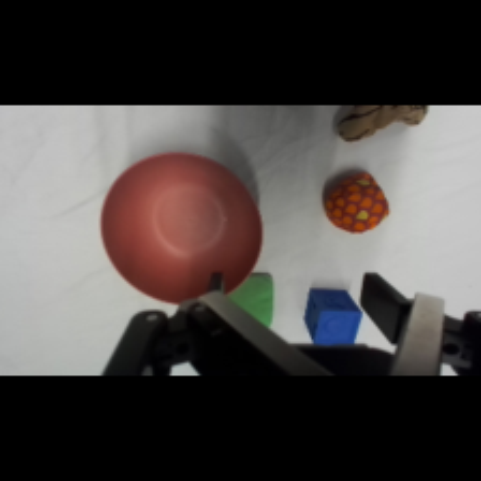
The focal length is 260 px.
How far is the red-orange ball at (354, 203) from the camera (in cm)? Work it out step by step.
True size: about 6.7 cm
Edges: (344, 176), (365, 230)
Size in pixels = sqrt((365 - 344)^2 + (230 - 176)^2) = 58 px
Distance = focal length * true size / size in pixels = 260 * 6.7 / 58 = 30.0 cm
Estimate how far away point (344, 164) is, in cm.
31.8
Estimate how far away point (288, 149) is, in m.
0.309
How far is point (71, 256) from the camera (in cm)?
34.9
